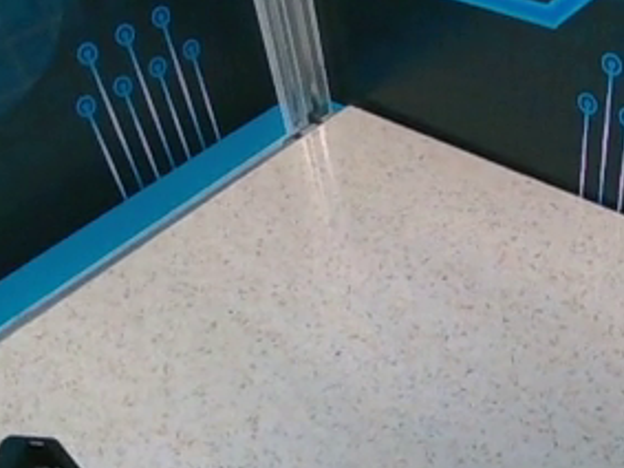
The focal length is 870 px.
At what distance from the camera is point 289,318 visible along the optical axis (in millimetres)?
654

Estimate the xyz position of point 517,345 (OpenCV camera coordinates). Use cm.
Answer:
(14.4, 7.8, 59.1)

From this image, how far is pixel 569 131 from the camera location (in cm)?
68.6

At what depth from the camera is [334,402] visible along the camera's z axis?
0.583 metres

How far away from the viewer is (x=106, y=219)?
2.645 feet

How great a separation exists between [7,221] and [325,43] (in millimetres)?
332

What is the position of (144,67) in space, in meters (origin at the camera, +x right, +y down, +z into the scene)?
(-0.140, -0.141, 0.788)

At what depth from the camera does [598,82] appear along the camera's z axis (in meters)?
0.639

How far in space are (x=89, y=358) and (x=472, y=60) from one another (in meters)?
0.386

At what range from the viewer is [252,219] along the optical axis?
757 millimetres

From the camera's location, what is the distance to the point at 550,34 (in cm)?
65.1

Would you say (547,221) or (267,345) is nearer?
(267,345)

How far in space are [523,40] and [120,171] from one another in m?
0.372

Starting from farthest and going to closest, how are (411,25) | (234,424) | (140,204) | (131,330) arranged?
(140,204) > (411,25) > (131,330) > (234,424)

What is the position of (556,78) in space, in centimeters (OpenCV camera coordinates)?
(19.2, -12.2, 66.8)

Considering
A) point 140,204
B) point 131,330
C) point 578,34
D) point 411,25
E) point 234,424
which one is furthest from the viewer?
point 140,204

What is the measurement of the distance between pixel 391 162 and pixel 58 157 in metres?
0.280

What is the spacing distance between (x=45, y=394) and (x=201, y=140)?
12.29 inches

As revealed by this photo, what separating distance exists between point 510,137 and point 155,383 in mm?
357

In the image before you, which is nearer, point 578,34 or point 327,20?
point 578,34

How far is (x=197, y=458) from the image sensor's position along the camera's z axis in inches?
22.38

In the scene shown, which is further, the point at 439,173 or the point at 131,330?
the point at 439,173

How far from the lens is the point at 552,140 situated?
2.312 ft
